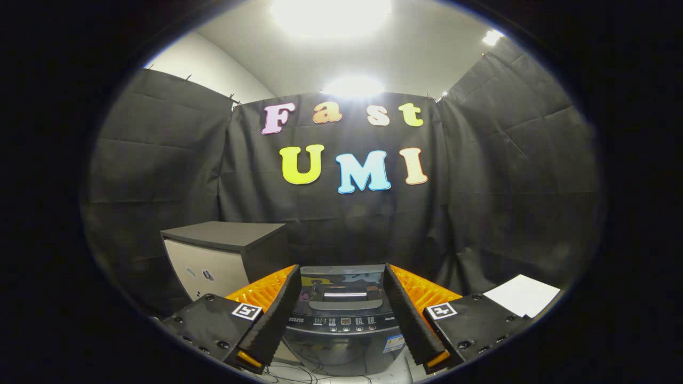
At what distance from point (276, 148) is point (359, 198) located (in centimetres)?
74.2

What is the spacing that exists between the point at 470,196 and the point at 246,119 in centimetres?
173.9

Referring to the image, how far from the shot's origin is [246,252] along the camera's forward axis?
328 millimetres

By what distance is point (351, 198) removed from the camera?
1149 millimetres

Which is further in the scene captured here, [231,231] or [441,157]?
[441,157]

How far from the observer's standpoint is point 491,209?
0.71 metres

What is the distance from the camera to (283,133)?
3.898ft

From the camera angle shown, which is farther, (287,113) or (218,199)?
(287,113)

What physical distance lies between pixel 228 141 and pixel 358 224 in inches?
47.89

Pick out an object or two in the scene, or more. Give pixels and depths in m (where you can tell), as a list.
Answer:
- dark grey top-loading washing machine (341,333)
- boxy cabinet (213,261): 0.317 m

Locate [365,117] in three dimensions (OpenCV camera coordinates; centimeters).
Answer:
(14.6, -72.4, 118.8)

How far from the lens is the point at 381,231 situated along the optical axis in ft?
3.68

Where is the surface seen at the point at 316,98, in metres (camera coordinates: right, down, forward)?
(-0.251, -0.977, 1.219)

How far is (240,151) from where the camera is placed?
107.5 centimetres

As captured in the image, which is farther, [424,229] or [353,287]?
[424,229]

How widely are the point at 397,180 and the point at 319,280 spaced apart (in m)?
0.88

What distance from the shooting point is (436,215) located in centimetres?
112.2

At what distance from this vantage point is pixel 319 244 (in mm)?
1130
